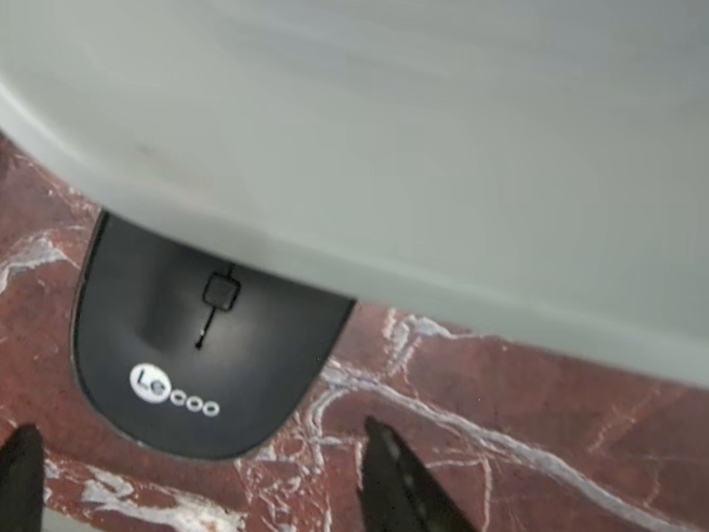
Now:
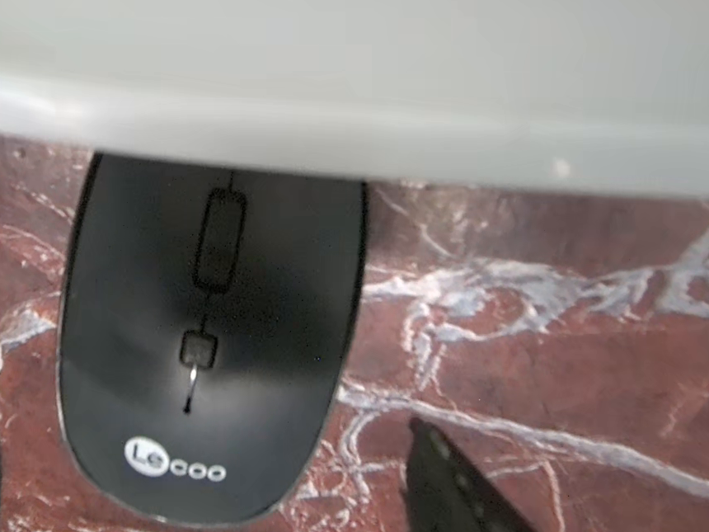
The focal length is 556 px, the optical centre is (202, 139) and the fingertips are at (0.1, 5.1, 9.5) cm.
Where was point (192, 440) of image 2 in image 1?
[196, 374]
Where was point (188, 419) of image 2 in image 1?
[197, 354]
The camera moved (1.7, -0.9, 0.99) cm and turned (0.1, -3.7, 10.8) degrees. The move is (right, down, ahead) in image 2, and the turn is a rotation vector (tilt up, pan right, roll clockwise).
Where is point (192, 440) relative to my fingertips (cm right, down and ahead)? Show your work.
In image 1: (196, 374)
Lens distortion: small
Without the rotation = (196, 374) rotated by (-0.1, 3.7, -10.8) degrees = (276, 370)
Shift in x = 276 − 192 = 84 px
Pixels from centre = 276 − 202 = 74 px
Depth = (focal length × move right − pixels from centre × move ahead) ÷ shift = (556 × 1.7 − 74 × 0.99) ÷ 84 = (945.2 − 73.26) ÷ 84 = 871.94 ÷ 84 = 10.4 cm
Right of the camera ≈ -0.2 cm
Down from the camera ≈ 5.2 cm
From the fingertips = (right, down, depth) − fingertips = (-0.2, 5.2, 10.4) − (0.1, 5.1, 9.5) = (-0.3, 0.1, 0.9) cm
Between the fingers? maybe
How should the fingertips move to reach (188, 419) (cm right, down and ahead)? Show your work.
In image 1: (197, 354)
Lens distortion: small
Without the rotation = (197, 354) rotated by (-0.1, 3.7, -10.8) degrees = (273, 350)
Shift in x = 273 − 188 = 85 px
Pixels from centre = 273 − 202 = 71 px
Depth = (focal length × move right − pixels from centre × move ahead) ÷ shift = (556 × 1.7 − 71 × 0.99) ÷ 85 = (945.2 − 70.29) ÷ 85 = 874.91 ÷ 85 = 10.3 cm
Right of the camera ≈ -0.3 cm
Down from the camera ≈ 4.8 cm
From the fingertips = (right, down, depth) − fingertips = (-0.3, 4.8, 10.3) − (0.1, 5.1, 9.5) = (-0.4, -0.3, 0.8) cm
Between the fingers? maybe
